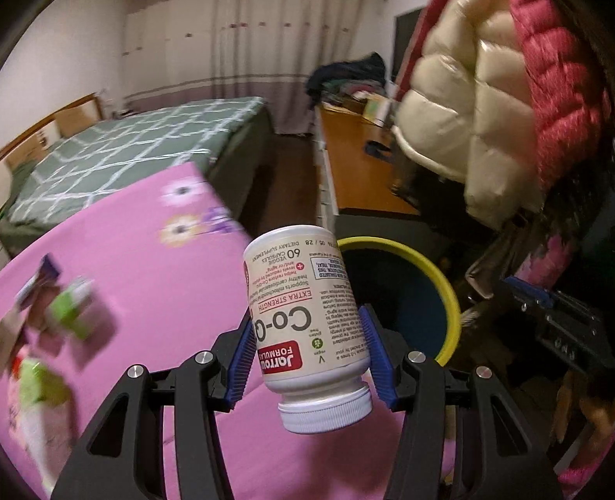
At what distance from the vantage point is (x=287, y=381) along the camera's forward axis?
8.0 cm

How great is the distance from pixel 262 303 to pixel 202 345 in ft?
0.441

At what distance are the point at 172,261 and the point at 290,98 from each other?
2.778m

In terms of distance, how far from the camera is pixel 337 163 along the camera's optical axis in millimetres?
874

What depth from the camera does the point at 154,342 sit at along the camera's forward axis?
7.08 inches

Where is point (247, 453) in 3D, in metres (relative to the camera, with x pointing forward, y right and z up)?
(0.126, -0.045, -0.151)

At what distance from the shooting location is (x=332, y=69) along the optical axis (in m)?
1.713

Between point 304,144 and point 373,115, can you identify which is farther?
point 304,144

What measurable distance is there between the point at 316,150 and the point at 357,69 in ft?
2.980

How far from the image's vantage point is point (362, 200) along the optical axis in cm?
69.2

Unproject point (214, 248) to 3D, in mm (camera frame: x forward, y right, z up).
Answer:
(270, -110, 2)

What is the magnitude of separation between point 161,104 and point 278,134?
1.663 m

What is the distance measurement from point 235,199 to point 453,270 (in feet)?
3.209

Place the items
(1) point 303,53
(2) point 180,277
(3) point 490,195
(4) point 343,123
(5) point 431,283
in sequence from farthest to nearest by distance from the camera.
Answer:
(1) point 303,53 > (4) point 343,123 > (5) point 431,283 > (3) point 490,195 > (2) point 180,277

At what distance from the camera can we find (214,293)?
0.228 m

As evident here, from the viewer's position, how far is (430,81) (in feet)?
1.000

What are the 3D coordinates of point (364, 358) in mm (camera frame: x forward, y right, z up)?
(83, 22, -41)

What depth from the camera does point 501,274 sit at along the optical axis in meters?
0.328

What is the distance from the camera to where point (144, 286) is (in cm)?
22.1

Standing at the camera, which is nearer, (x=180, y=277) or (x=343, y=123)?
(x=180, y=277)

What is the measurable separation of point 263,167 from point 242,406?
2.184 m

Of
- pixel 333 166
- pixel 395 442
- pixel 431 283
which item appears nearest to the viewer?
pixel 395 442
